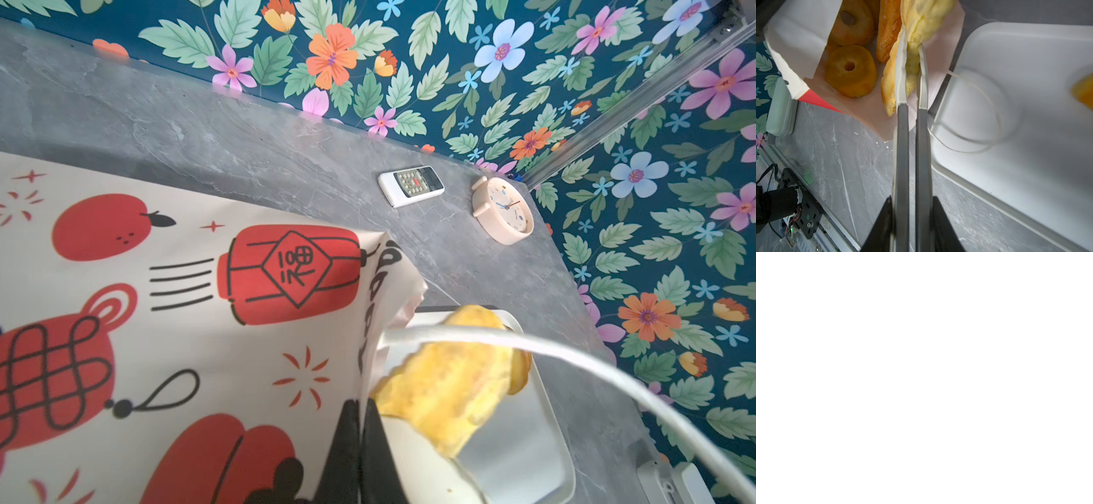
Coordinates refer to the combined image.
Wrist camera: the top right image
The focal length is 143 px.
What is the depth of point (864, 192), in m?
0.288
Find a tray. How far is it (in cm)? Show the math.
Location: (1028, 154)
Edge pixels: (1016, 22), (1016, 220)
Size in pixels = 220 − 22 = 198 px
Real size ≈ 24.7 cm
Distance = focal length × real size / size in pixels = 143 × 24.7 / 198 = 17.8 cm
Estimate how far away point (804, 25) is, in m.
0.126
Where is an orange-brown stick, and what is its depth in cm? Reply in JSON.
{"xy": [887, 28], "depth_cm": 21.6}
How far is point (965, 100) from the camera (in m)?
0.220
